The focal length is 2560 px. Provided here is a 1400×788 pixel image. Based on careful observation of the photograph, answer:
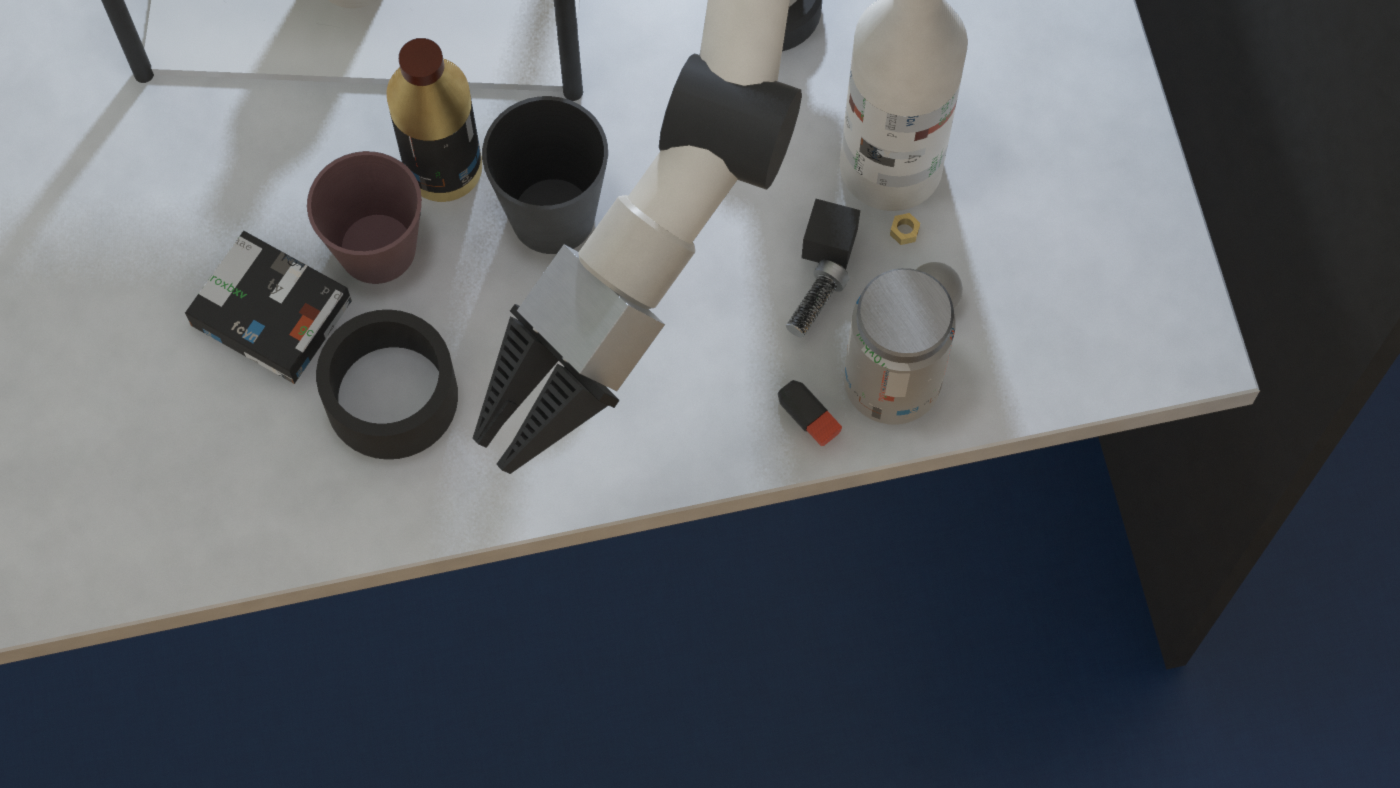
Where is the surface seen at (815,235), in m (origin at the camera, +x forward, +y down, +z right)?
(1.821, -0.113, 0.082)

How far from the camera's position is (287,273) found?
1818mm

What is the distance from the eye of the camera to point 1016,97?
6.228 feet

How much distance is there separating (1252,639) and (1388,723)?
0.506 feet

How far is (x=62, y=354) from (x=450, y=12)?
38.2 centimetres

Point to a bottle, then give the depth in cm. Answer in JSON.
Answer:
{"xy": [434, 122], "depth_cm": 175.5}

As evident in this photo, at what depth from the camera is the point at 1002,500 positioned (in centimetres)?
261.3

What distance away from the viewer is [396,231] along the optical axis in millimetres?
1854

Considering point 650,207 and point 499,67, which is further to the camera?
point 499,67

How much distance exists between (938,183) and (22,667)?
1170 mm

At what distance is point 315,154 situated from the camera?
1881 millimetres

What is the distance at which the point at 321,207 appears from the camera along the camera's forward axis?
5.916ft

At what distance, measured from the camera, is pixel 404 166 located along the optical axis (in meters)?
1.79

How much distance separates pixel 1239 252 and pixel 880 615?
26.92 inches

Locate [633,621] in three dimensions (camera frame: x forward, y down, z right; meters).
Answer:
(2.567, 0.229, -0.067)

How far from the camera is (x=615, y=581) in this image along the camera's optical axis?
8.471 ft

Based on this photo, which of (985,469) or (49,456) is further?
(985,469)

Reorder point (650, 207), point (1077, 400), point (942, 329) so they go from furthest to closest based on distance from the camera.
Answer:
point (1077, 400)
point (942, 329)
point (650, 207)

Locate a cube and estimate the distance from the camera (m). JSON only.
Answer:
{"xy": [830, 233], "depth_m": 1.821}
